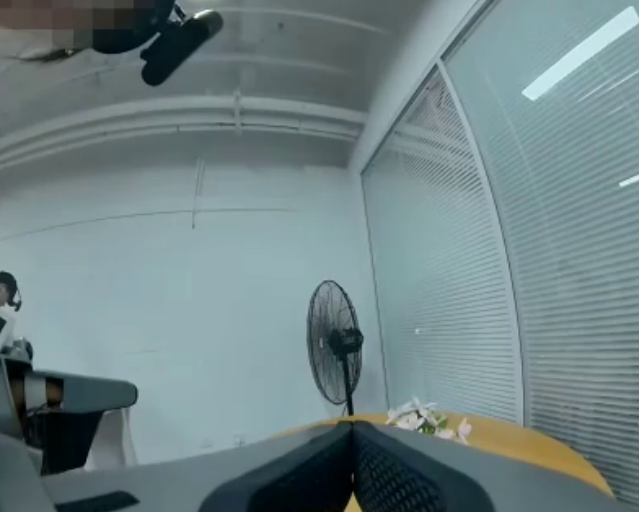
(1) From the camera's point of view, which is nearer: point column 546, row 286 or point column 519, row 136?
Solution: Point column 546, row 286.
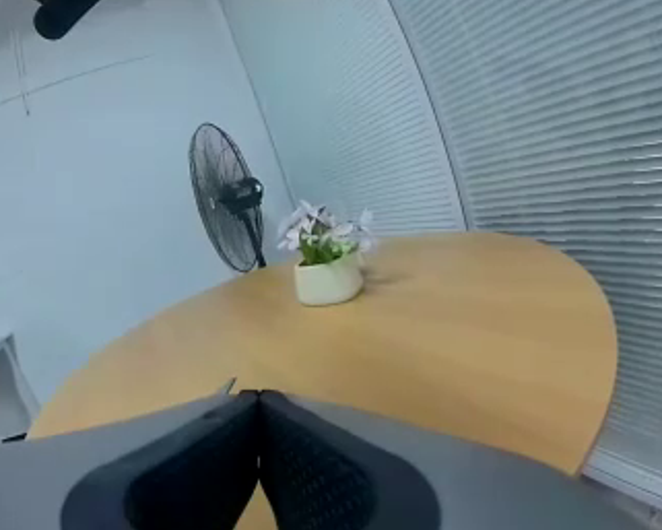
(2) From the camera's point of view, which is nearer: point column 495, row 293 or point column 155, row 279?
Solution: Point column 495, row 293.
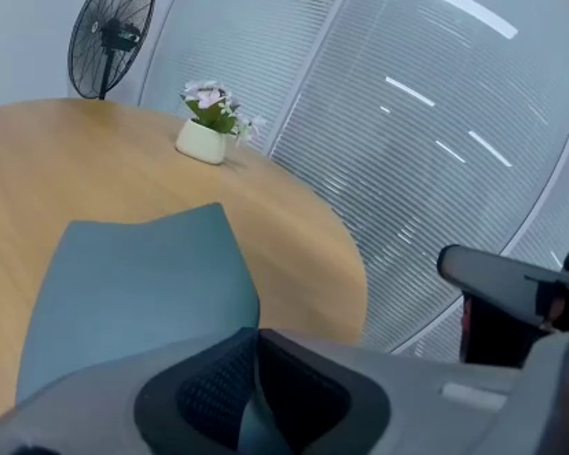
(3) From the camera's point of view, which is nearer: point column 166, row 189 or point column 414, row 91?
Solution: Point column 166, row 189.
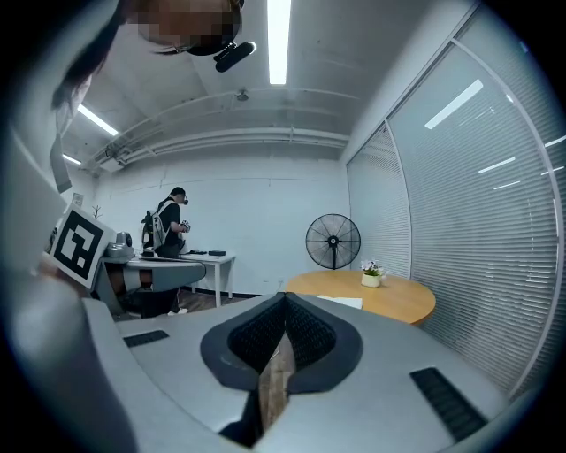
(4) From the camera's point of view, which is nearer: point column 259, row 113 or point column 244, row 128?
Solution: Point column 244, row 128.
